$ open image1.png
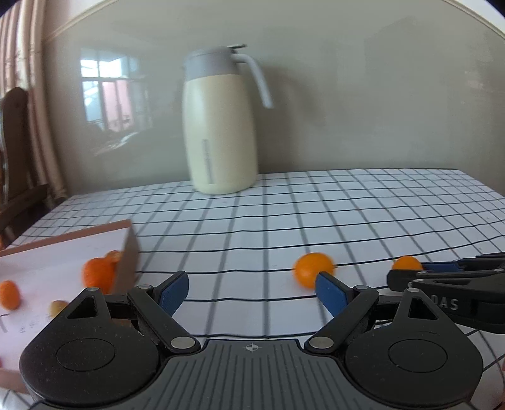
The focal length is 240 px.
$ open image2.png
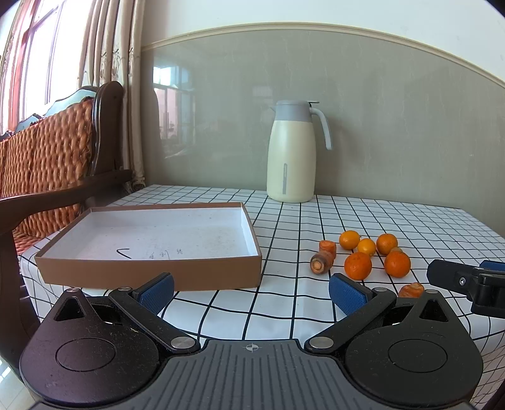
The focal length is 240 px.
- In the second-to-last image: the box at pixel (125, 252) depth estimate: 217 mm.
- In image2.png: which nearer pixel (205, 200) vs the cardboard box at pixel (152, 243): The cardboard box at pixel (152, 243).
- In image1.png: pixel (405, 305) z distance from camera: 73 mm.
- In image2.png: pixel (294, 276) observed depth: 310 mm.
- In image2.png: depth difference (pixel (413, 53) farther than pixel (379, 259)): 149 mm.
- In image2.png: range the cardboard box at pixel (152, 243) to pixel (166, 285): 285 mm.
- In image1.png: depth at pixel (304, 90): 454 mm.
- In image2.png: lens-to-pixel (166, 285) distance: 124 mm.
